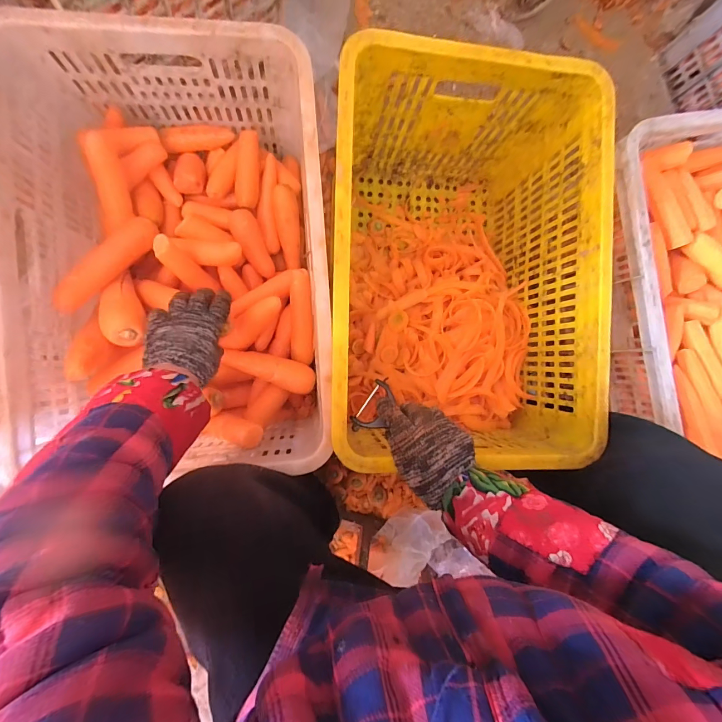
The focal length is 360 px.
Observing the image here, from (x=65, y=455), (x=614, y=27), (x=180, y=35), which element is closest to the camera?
(x=65, y=455)

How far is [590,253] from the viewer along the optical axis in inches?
18.93

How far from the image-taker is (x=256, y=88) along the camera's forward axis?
490 millimetres

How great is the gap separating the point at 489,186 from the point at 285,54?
1.553 ft

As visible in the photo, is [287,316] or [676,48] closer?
[287,316]

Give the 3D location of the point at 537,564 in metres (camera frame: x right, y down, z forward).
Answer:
(0.155, 0.179, 0.314)

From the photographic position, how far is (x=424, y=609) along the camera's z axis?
23.1cm

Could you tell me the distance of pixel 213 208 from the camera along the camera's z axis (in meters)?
0.558

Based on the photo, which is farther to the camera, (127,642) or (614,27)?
(614,27)

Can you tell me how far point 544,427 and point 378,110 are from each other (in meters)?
0.553

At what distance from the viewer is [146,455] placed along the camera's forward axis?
0.901 ft

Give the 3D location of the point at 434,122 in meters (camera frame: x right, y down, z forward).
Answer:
(0.117, -0.377, 0.564)

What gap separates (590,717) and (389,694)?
9.0 centimetres

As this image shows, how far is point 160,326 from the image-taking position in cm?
42.1

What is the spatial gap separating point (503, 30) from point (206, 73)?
25.92 inches

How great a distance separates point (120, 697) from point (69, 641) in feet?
0.116

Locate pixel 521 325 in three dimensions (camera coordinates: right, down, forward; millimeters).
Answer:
(280, -62, 621)

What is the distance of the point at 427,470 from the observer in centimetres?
38.2

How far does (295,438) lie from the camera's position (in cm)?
52.9

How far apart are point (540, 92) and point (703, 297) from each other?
39.9 centimetres

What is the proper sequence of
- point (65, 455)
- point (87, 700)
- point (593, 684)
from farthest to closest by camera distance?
point (65, 455) → point (593, 684) → point (87, 700)

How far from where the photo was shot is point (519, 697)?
0.138 m
